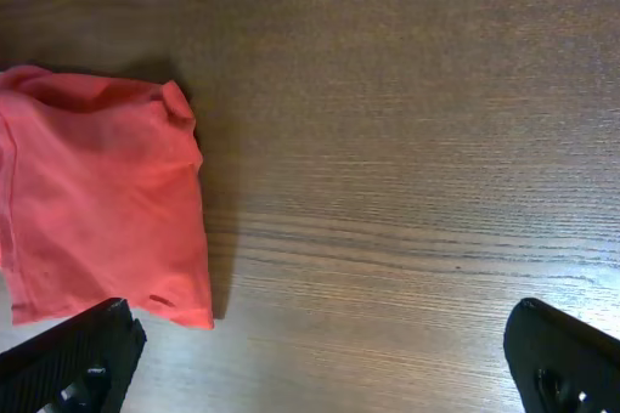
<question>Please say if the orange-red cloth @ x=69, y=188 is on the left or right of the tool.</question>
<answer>Pretty sure it's left.</answer>
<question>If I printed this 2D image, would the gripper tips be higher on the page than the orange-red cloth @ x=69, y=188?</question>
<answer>No.</answer>
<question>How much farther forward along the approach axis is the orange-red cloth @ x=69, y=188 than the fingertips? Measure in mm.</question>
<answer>166 mm ahead.</answer>
